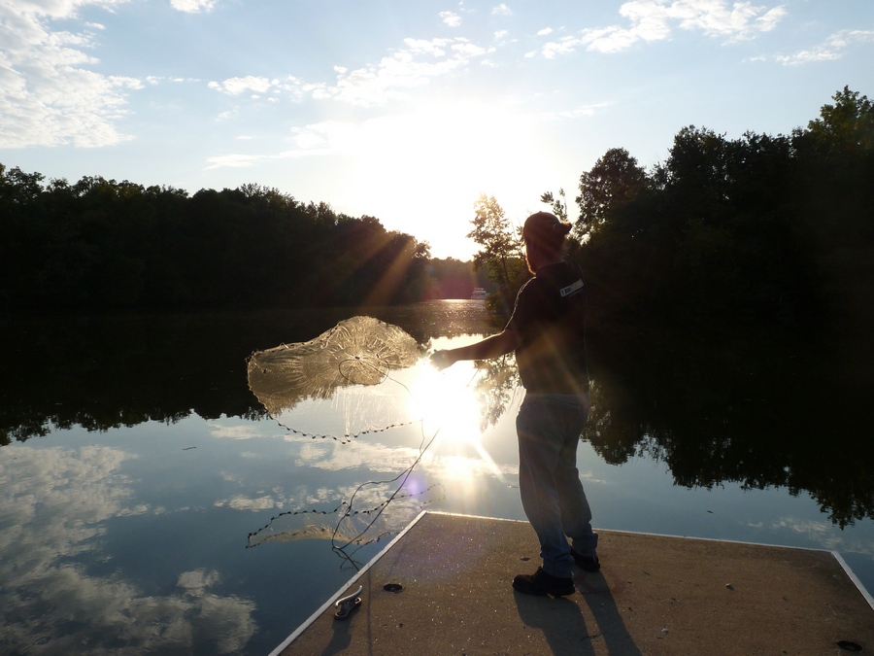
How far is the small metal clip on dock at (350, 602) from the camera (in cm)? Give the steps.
Edge pixels: (361, 586), (334, 619)
Physical size ≈ 25.8 cm
Size in the image = √((361 − 334)² + (619 − 586)²) = 43 px
Focal length ≈ 640 px
Depth = focal length × physical size / size in the image = 640 × 25.8 / 43 = 384.0 cm
